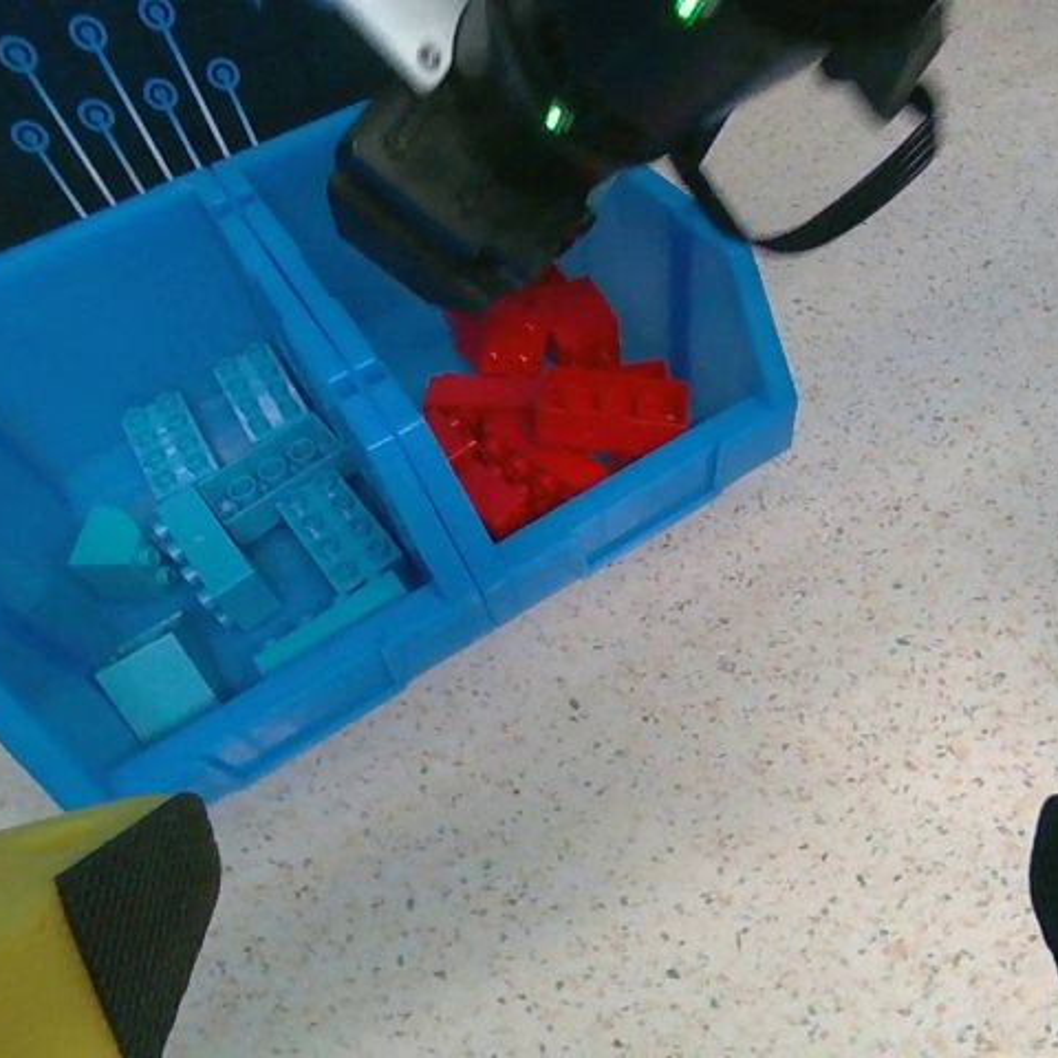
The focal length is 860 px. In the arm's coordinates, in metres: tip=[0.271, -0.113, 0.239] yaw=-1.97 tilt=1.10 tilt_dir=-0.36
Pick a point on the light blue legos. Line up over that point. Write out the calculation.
Light blue legos: at (236, 516)
Where the gripper would land: (672, 1041)
Error right in the image ≈ -0.189 m
Error up in the image ≈ 0.198 m
Image right, in the arm's axes = (cos(yaw), sin(yaw)) = (cos(-1.97), sin(-1.97)) = (-0.389, -0.921)
Image up, in the arm's axes = (-sin(yaw), cos(yaw)) = (0.921, -0.389)
Move = error right × image right + error up × image up = -0.189 × (-0.389, -0.921) + 0.198 × (0.921, -0.389) = (0.256, 0.097) m
New position = tip + move = (0.271, -0.113) + (0.256, 0.097) = (0.527, -0.016) m
Length of the move = √(0.256² + 0.097²) = 0.274 m
Lined up already (within 0.02 m)? 0.274 ≥ 0.02, so no
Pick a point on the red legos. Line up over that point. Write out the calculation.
Red legos: at (556, 419)
Where the gripper would land: (672, 1041)
Error right in the image ≈ -0.042 m
Error up in the image ≈ 0.226 m
Image right, in the arm's axes = (cos(yaw), sin(yaw)) = (cos(-1.97), sin(-1.97)) = (-0.389, -0.921)
Image up, in the arm's axes = (-sin(yaw), cos(yaw)) = (0.921, -0.389)
Move = error right × image right + error up × image up = -0.042 × (-0.389, -0.921) + 0.226 × (0.921, -0.389) = (0.224, -0.049) m
New position = tip + move = (0.271, -0.113) + (0.224, -0.049) = (0.495, -0.162) m
Length of the move = √(0.224² + (-0.049)²) = 0.229 m
Lined up already (within 0.02 m)? 0.229 ≥ 0.02, so no
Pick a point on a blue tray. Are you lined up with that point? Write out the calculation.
Blue tray: at (591, 552)
Where the gripper would land: (672, 1041)
Error right in the image ≈ -0.027 m
Error up in the image ≈ 0.168 m
Image right, in the arm's axes = (cos(yaw), sin(yaw)) = (cos(-1.97), sin(-1.97)) = (-0.389, -0.921)
Image up, in the arm's axes = (-sin(yaw), cos(yaw)) = (0.921, -0.389)
Move = error right × image right + error up × image up = -0.027 × (-0.389, -0.921) + 0.168 × (0.921, -0.389) = (0.165, -0.040) m
New position = tip + move = (0.271, -0.113) + (0.165, -0.040) = (0.436, -0.153) m
Length of the move = √(0.165² + (-0.040)²) = 0.170 m
Lined up (within 0.02 m)? 0.170 ≥ 0.02, so no
